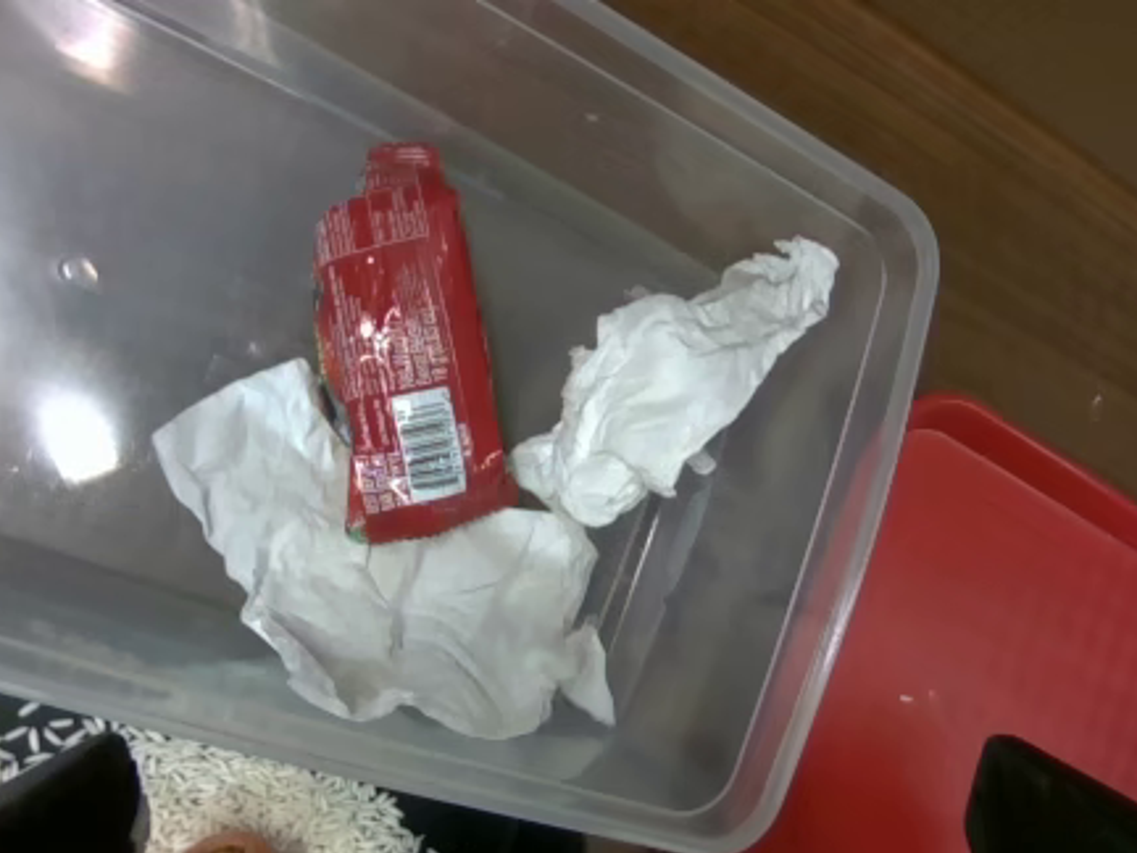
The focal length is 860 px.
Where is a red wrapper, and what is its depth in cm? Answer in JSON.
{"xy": [398, 330], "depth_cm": 24.9}
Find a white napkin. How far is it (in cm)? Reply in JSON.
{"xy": [422, 622], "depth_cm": 26.0}
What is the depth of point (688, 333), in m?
0.28
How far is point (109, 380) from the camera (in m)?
0.25
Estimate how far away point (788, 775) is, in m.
0.22
